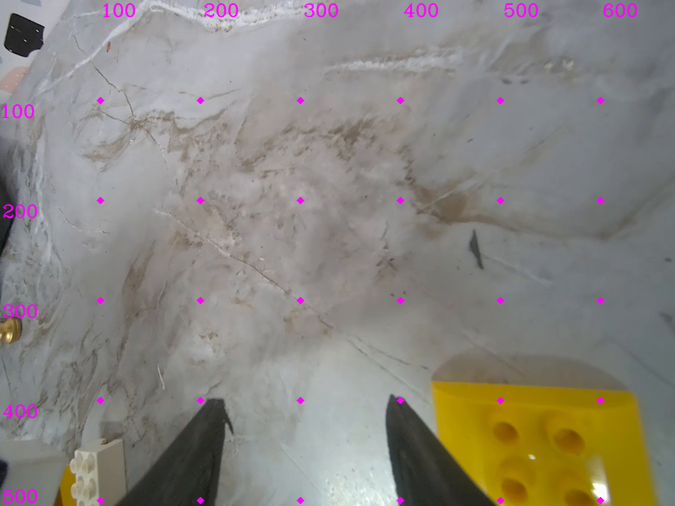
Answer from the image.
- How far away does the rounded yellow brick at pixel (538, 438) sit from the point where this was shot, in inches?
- 3.8 inches
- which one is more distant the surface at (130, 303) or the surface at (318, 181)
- the surface at (130, 303)
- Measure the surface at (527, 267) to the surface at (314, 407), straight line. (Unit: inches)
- 4.6 inches
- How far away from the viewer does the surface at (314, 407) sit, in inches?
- 5.9 inches
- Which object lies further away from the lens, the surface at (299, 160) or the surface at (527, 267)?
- the surface at (299, 160)
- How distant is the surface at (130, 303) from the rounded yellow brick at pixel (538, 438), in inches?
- 10.2 inches
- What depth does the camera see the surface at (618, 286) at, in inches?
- 4.4 inches
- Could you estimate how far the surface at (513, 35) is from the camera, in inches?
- 5.0 inches
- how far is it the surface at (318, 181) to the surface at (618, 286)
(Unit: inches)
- 5.0 inches
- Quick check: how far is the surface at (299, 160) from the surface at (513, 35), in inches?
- 4.2 inches
